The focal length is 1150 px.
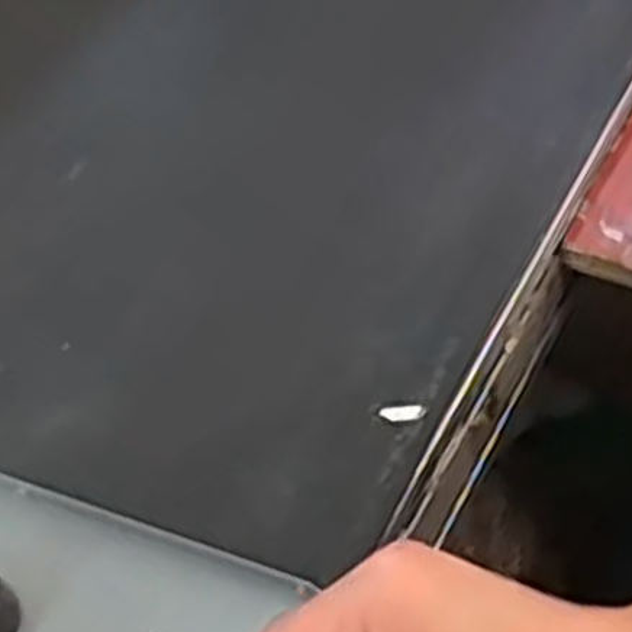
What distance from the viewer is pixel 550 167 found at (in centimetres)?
48.9

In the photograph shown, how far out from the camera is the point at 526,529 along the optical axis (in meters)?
1.076

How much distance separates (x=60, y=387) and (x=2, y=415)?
24 mm

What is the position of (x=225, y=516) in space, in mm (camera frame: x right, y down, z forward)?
(-30, 69, 402)

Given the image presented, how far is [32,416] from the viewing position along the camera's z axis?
0.452 m

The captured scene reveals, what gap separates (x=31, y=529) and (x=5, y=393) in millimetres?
69

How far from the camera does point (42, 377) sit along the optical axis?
18.44 inches

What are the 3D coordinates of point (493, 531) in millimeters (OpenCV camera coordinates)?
(168, 203, 1071)

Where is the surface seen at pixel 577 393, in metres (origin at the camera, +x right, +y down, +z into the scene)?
(0.256, 0.076, 1.104)

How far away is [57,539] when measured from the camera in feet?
1.346

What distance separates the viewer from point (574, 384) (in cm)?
110.5

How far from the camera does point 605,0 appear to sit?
54.9cm

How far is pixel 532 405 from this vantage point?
110.7 cm

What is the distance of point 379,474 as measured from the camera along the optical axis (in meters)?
0.412
